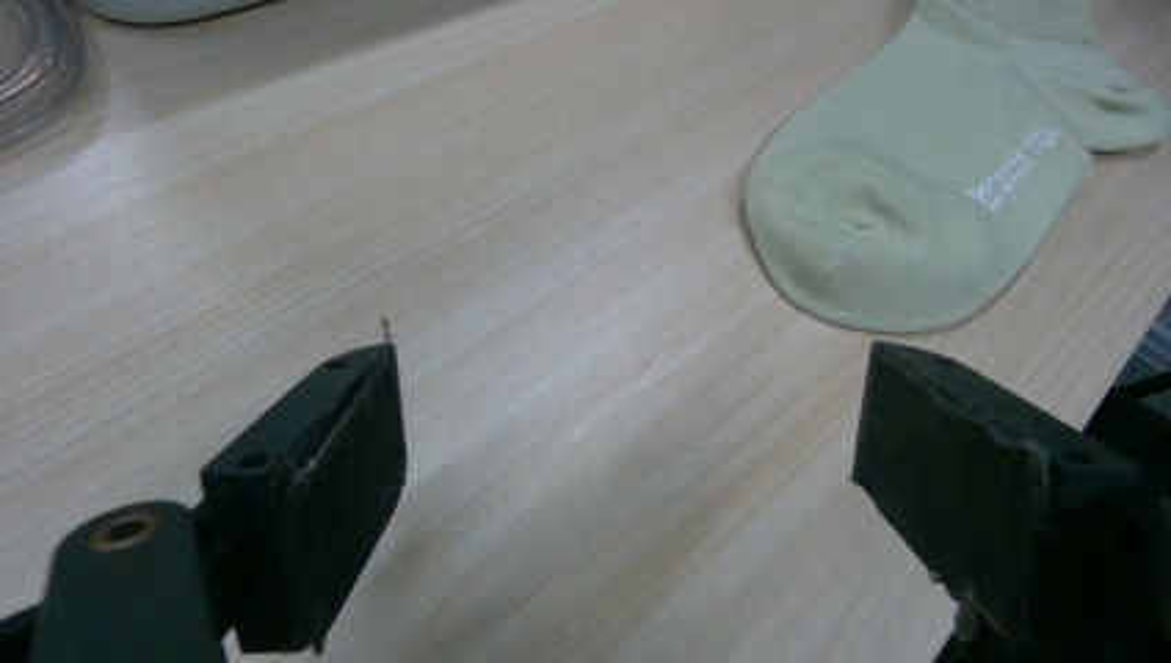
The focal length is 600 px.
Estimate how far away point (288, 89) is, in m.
0.168
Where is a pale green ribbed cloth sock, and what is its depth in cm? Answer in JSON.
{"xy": [915, 175], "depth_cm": 18.9}
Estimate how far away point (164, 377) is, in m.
0.122
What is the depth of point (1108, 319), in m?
0.171
